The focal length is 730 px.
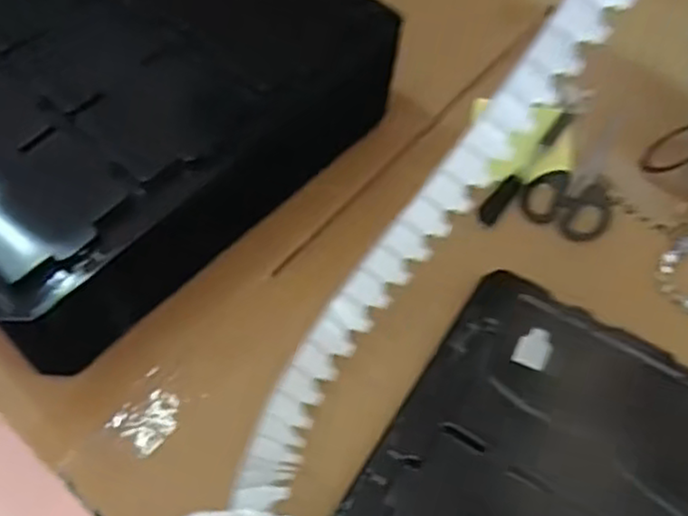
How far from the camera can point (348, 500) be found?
442 millimetres

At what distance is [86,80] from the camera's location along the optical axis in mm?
497

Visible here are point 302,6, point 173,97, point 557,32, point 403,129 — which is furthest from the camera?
point 403,129

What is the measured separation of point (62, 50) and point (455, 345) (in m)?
0.344

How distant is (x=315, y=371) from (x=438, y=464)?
97 mm

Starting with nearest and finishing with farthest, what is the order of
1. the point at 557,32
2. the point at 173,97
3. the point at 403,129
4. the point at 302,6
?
the point at 557,32 → the point at 173,97 → the point at 302,6 → the point at 403,129

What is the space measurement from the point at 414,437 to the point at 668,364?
0.167 meters

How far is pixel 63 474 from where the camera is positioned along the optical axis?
462 mm

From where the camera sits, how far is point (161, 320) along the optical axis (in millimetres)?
524

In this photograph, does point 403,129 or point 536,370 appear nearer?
point 536,370

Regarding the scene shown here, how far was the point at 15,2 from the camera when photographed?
52.7cm

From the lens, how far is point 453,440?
1.551 ft

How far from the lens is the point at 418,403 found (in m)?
0.481

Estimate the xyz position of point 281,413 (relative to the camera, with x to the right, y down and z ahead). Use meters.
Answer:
(-0.040, 0.099, 0.456)

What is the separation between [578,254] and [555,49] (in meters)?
0.182

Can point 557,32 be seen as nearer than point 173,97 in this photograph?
Yes

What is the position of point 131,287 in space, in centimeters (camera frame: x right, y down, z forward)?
(-14.4, 2.0, 47.8)

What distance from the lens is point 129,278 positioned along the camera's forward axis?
47.0 cm

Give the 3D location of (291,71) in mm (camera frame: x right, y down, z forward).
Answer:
(-39, -127, 514)

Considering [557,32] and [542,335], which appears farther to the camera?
[542,335]

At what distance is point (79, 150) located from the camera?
0.466m

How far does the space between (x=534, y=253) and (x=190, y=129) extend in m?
0.261

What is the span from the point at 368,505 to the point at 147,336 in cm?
19.9
